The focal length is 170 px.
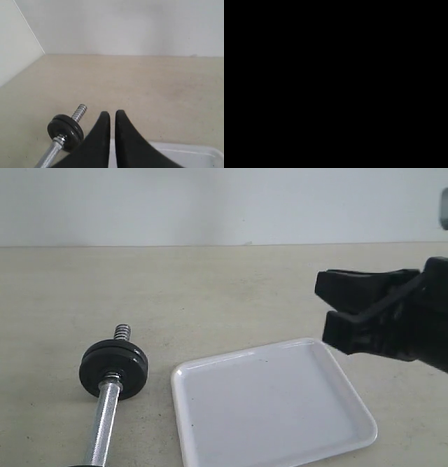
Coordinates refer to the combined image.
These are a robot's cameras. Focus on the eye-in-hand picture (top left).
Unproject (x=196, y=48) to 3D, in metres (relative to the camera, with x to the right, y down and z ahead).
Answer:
(0.284, -0.094, 0.579)

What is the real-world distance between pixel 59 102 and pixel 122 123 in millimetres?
548

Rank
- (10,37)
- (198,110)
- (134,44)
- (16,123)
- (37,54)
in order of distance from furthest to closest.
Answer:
(37,54), (10,37), (134,44), (16,123), (198,110)

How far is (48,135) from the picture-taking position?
19.72 inches

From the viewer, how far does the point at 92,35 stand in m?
0.742

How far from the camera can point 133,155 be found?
0.220 ft

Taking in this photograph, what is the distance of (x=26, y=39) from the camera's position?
87.7 cm

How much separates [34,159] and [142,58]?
494mm

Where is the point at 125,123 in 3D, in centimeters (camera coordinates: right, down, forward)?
(0.8, 2.6, 9.6)

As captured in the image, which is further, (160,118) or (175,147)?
(160,118)

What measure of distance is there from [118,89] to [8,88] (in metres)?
0.556

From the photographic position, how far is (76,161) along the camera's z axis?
0.209ft

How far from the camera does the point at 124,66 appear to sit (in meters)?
0.681

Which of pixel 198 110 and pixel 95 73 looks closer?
pixel 198 110

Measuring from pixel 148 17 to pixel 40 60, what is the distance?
2.188 ft

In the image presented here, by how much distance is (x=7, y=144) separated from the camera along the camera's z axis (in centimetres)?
52.0

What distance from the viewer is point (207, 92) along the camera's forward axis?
46.4 centimetres

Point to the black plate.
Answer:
[66, 130]
